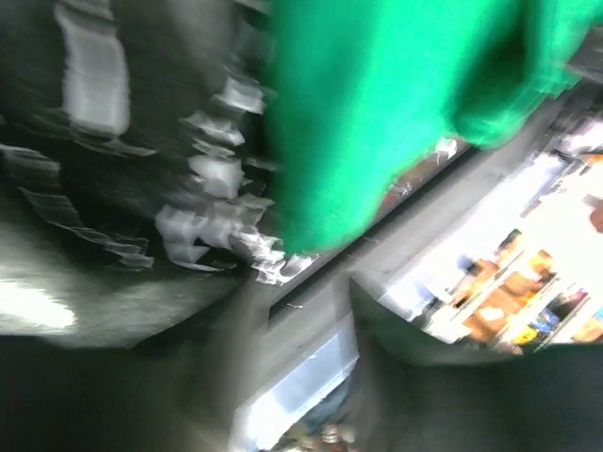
2000 millimetres — is the surface at [326, 426] closer than that to the camera? yep
Distance of the surface at [30, 330] from the lens? (in millimeters) Number only. 93
Depth-wise, the surface at [471, 224] or the surface at [18, 195]: which comes first? surface at [18, 195]
Say which is nearer to the lens: the surface at [544, 312] or the surface at [12, 310]. surface at [12, 310]
Now find how far the surface at [544, 312] is from the surface at [471, 224]. (in millimeters) Number only. 3420
